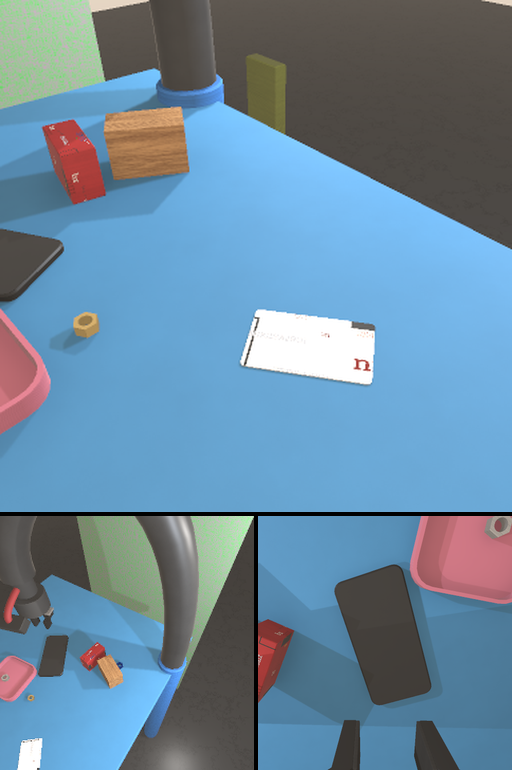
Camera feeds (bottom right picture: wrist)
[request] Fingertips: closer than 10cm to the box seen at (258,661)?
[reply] No.
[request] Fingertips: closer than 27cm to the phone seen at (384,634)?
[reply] Yes.
